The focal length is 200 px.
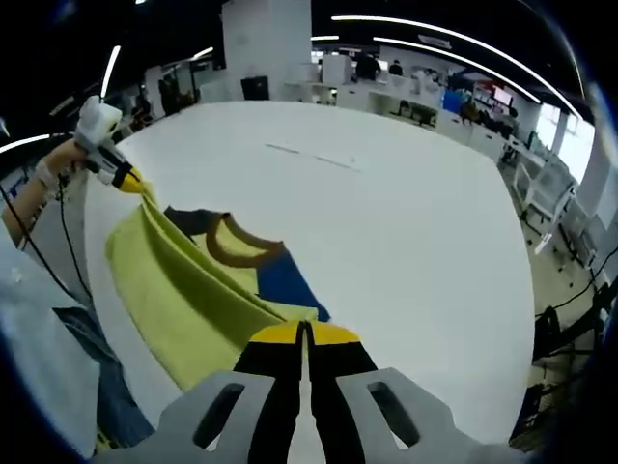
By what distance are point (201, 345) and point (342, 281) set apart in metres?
0.18

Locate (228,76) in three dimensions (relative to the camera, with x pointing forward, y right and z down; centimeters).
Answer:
(244.3, -126.0, -253.5)

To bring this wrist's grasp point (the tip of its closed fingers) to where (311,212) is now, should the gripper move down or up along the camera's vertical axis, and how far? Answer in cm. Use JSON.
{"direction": "up", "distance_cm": 8.9}

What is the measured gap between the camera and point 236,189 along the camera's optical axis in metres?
0.39

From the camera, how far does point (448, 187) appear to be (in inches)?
15.56

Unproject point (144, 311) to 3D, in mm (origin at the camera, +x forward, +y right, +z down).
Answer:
(193, -214, 105)

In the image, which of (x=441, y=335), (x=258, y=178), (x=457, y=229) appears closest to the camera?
(x=441, y=335)

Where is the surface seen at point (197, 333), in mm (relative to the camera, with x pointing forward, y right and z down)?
(186, -121, 112)

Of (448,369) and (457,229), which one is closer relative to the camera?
(448,369)

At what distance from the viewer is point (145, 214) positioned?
0.26 meters

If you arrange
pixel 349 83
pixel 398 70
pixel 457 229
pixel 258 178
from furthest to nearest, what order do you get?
pixel 398 70, pixel 349 83, pixel 258 178, pixel 457 229

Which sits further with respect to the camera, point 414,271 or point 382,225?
point 382,225

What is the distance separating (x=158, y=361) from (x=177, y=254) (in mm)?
138

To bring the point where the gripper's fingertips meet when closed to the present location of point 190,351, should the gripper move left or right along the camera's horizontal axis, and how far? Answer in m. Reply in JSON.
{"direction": "left", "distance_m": 0.138}

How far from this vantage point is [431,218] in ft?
1.05

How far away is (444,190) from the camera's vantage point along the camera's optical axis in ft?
1.26

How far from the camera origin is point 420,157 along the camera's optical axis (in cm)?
50.4

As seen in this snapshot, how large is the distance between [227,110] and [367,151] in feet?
3.20

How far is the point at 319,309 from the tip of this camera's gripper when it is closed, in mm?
93

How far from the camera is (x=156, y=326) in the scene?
0.604 ft

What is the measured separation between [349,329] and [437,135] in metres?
0.89

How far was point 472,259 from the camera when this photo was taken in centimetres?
25.0

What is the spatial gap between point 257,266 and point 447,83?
19.151 feet

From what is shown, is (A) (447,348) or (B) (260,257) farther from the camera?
(B) (260,257)

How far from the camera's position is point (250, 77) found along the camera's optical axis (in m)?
2.09

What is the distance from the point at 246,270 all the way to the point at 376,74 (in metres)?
4.64

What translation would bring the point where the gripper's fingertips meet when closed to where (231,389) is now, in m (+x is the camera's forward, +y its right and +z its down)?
(-0.075, -0.037, -0.001)
